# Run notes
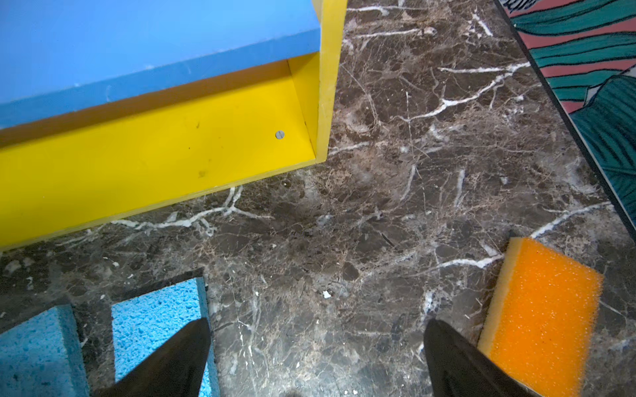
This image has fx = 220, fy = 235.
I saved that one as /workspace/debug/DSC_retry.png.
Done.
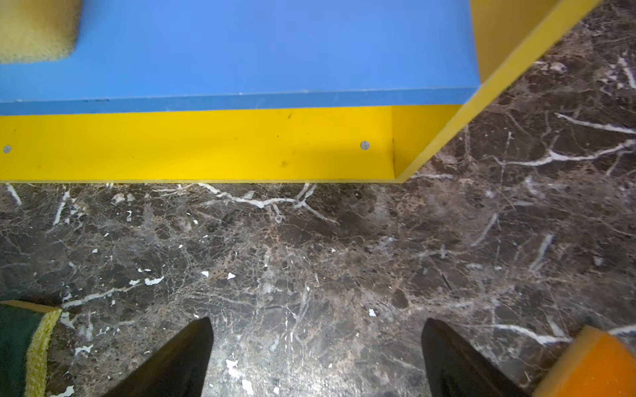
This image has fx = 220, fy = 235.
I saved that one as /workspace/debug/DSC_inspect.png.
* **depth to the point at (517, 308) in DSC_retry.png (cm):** 19.3
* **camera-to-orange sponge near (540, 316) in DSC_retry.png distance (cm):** 19.3
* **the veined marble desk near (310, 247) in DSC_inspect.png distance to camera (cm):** 23.7
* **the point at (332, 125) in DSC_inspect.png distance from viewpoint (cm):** 24.7
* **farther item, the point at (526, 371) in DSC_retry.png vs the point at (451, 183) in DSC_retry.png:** point at (451, 183) in DSC_retry.png
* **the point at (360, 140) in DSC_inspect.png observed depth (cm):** 24.2
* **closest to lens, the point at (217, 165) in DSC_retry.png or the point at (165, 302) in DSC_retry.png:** point at (165, 302) in DSC_retry.png
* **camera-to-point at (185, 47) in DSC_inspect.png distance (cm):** 11.6
